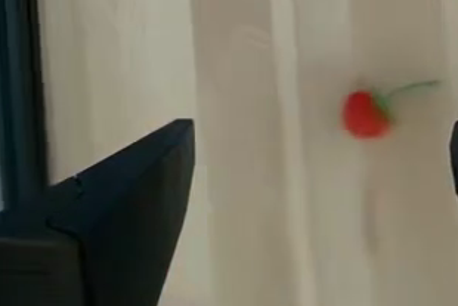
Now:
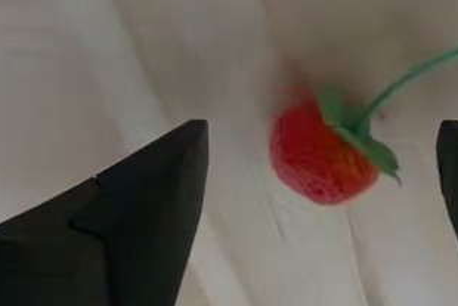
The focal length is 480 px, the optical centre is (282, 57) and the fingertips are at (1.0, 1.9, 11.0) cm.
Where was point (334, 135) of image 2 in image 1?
[375, 107]
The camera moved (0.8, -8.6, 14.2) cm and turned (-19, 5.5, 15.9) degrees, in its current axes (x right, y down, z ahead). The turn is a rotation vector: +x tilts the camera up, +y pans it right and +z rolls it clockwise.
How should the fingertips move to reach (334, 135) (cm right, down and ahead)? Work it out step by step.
Same point in image 1: (375, 107)
Lens distortion: small
Corrected for the turn = (375, 107) rotated by (19, -5.5, -15.9) degrees = (318, -74)
Disparity in y = -74 - 135 = -209 px
Pixels from centre = -74 - 57 = -131 px
Depth = (focal length * move down - pixels from centre * move ahead) / disparity = (480 * (-8.6) - (-131) * 14.2) / (-209) = (-4128 - (-1860.2)) / (-209) = -2267.8 / (-209) = 10.9 cm
Right of the camera = (x - centre x) * depth / focal length = (334 - 282) * 10.9 / 480 = 1.2 cm
Down from the camera = (y - centre y) * depth / focal length = (135 - 57) * 10.9 / 480 = 1.8 cm
Offset = (right, down, depth) - fingertips = (1.2, 1.8, 10.9) - (1.0, 1.9, 11.0) = (0.2, -0.1, -0.1) cm
Would the fingertips close on that exact spot? yes
